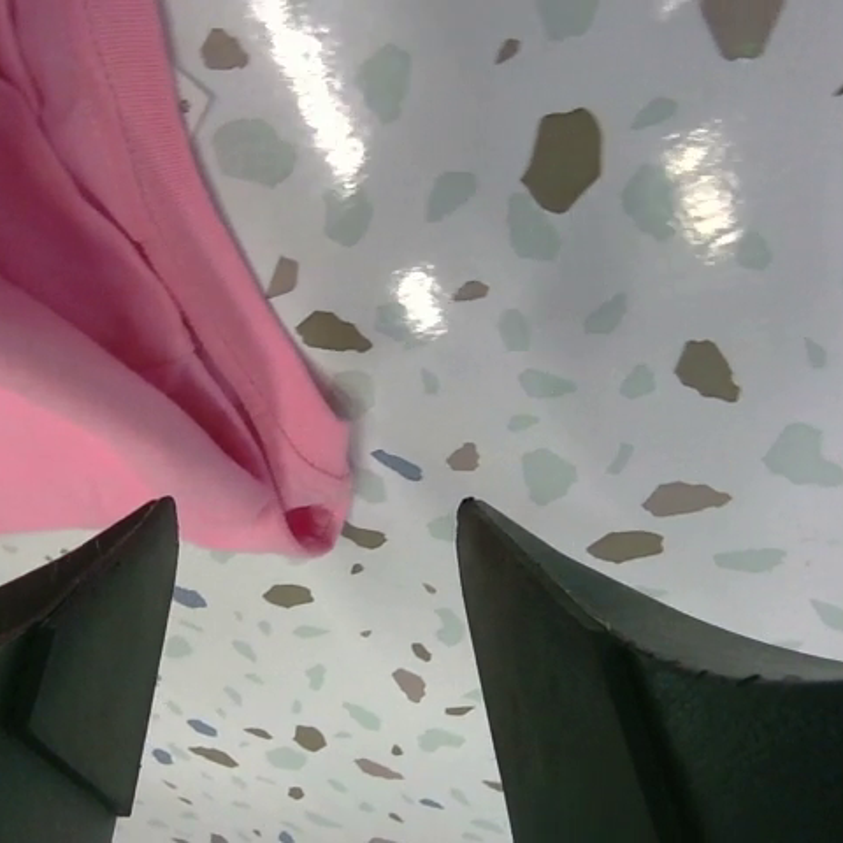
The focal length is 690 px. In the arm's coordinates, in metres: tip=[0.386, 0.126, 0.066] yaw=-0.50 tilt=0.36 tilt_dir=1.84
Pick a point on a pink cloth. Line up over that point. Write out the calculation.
Pink cloth: at (13, 332)
Where the gripper would land: (366, 383)
Offset right in the picture ≈ -0.076 m
Offset up in the picture ≈ 0.028 m
Picture right, in the arm's axes = (cos(yaw), sin(yaw)) = (cos(-0.50), sin(-0.50)) = (0.878, -0.479)
Picture up, in the arm's axes = (-sin(yaw), cos(yaw)) = (0.479, 0.878)
Move = offset right × picture right + offset up × picture up = -0.076 × (0.878, -0.479) + 0.028 × (0.479, 0.878) = (-0.053, 0.061) m
New position = tip + move = (0.386, 0.126) + (-0.053, 0.061) = (0.333, 0.187) m
Distance to move = √((-0.053)² + 0.061²) = 0.081 m
Lined up before moving (within 0.02 m)? 0.081 ≥ 0.02, so no
